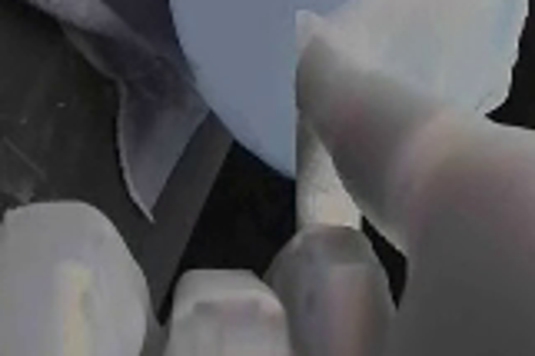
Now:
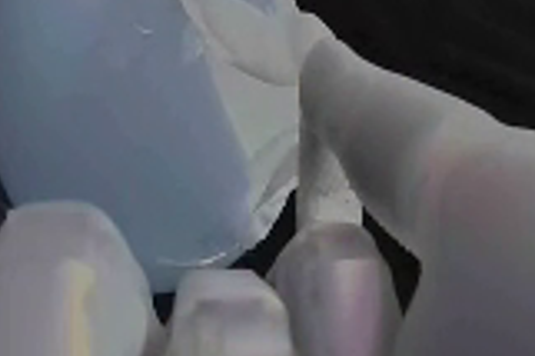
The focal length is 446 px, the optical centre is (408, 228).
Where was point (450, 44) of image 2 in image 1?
out of view
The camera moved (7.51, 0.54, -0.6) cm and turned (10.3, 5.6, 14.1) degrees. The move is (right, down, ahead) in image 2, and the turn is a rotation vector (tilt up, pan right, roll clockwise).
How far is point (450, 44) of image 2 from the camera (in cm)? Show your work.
Match in image 1: out of view, so can't triangulate
Depth ≈ 112.2 cm
